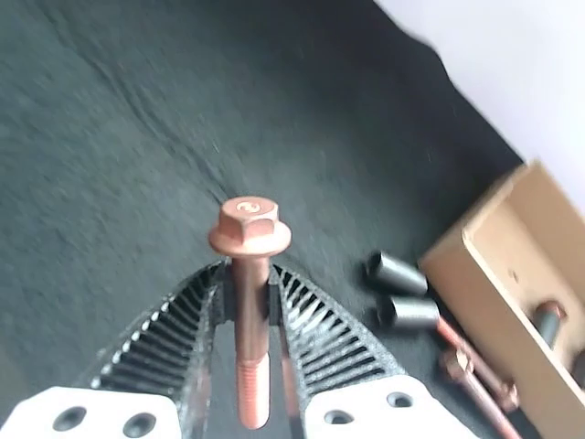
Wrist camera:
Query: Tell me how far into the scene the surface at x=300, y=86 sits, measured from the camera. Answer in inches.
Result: 11.2 in
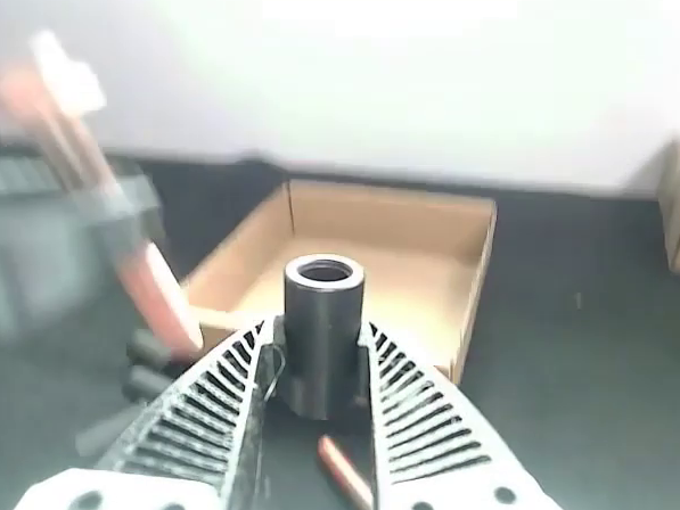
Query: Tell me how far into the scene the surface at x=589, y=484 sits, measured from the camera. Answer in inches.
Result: 8.9 in
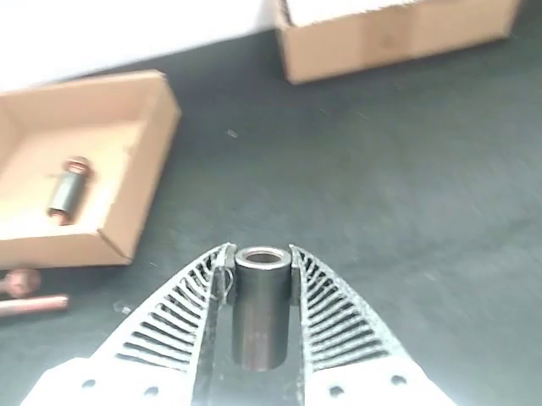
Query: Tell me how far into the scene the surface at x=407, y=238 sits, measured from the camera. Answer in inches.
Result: 8.7 in
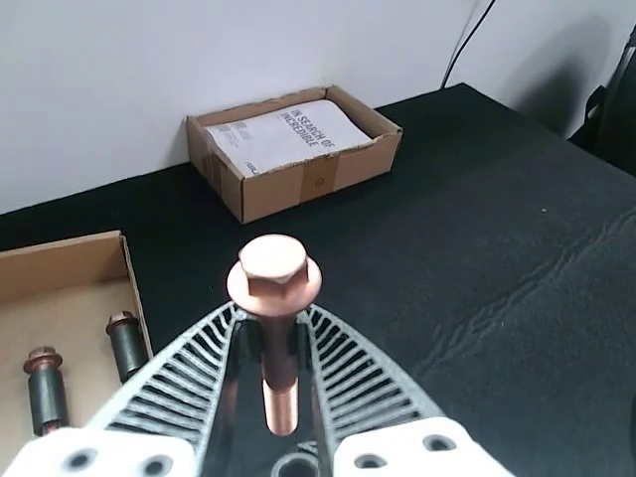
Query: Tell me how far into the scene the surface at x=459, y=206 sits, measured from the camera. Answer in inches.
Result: 18.1 in
